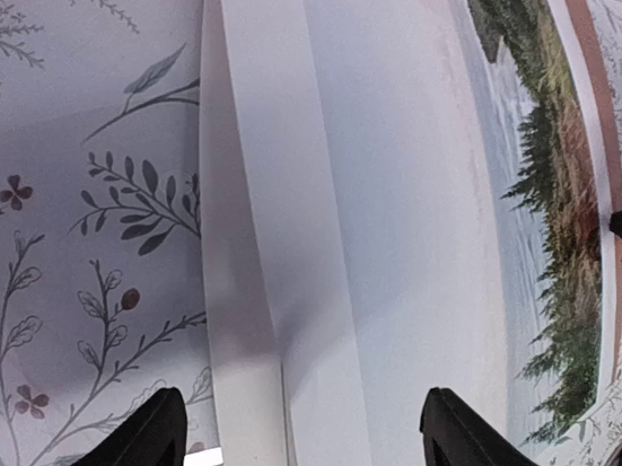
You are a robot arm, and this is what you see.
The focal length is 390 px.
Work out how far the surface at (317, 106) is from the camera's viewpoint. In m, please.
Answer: around 0.148 m
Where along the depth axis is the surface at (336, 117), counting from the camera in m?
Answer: around 0.151 m
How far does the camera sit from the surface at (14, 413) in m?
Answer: around 0.102 m
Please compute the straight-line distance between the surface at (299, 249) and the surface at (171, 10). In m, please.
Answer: around 0.106 m
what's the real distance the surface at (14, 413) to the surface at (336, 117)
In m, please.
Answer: around 0.173 m
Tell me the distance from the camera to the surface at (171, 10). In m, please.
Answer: around 0.124 m
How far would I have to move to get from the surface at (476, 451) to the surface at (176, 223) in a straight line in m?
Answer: around 0.112 m
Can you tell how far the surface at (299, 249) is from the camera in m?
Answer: around 0.145 m
